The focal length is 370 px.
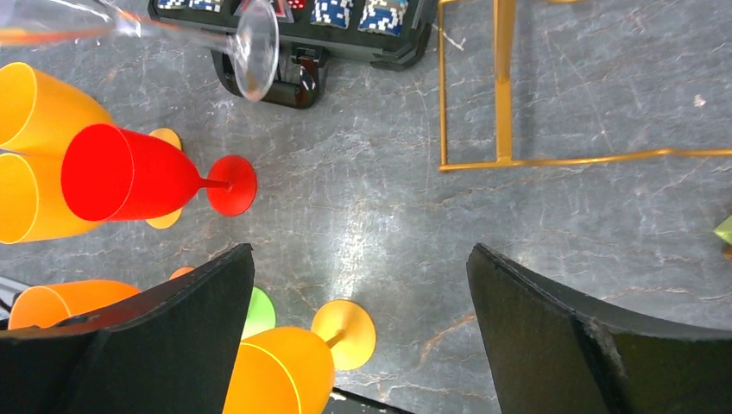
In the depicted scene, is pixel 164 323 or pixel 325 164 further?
pixel 325 164

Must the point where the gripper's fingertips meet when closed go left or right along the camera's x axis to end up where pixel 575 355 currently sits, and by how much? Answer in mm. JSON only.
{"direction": "right", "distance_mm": 43}

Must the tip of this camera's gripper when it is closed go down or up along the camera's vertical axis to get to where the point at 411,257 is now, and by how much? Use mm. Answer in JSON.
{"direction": "down", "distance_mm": 33}

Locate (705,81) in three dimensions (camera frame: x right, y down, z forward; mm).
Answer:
(279, -104, 303)

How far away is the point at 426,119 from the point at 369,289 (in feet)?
0.610

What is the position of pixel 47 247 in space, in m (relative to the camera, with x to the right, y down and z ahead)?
(-0.488, 0.061, 0.568)

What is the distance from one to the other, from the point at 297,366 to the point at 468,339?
18.5 centimetres

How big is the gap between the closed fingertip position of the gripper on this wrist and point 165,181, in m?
0.243

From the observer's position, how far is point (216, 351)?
110 millimetres

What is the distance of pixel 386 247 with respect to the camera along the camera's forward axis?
39.0 cm

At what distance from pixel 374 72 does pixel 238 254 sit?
0.318 metres

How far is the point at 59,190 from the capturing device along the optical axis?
0.338 metres

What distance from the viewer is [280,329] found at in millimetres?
280

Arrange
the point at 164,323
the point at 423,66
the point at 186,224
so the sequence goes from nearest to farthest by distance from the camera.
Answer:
the point at 164,323
the point at 423,66
the point at 186,224

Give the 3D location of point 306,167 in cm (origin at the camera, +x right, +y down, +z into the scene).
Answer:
(-6.6, -4.6, 42.2)

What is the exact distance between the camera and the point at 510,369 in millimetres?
106

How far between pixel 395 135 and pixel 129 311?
335mm

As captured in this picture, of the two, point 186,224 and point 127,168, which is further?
point 186,224

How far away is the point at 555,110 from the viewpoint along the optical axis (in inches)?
13.36

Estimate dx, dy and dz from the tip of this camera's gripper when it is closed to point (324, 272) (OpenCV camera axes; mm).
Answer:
(-43, 54, 263)

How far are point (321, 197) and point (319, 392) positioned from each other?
213 mm

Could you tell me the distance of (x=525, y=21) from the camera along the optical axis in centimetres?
34.9

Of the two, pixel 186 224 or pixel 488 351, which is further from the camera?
pixel 186 224

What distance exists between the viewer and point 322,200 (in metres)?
0.415

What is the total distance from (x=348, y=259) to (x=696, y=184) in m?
0.315

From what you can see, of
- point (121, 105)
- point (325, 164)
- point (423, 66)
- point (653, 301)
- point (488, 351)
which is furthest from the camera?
point (121, 105)

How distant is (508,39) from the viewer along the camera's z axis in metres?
0.244
